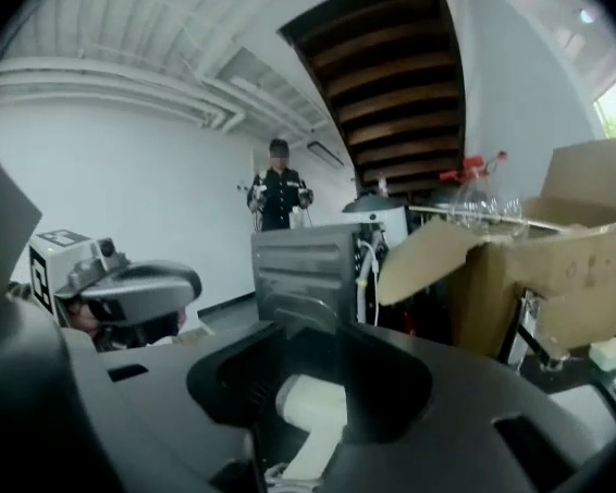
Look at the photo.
The depth of the spot at [374, 177] is 185.2 centimeters.
The estimated depth of the spot at [417, 245] from the camera is 46.5 centimeters.
As for the spot at [319, 258] and the spot at [378, 171], the farther away is the spot at [378, 171].
From where the picture was taken, the spot at [335, 288] is about 52.8 centimeters away.
Of the spot at [306, 263] and the spot at [245, 108], the camera is closer to the spot at [306, 263].
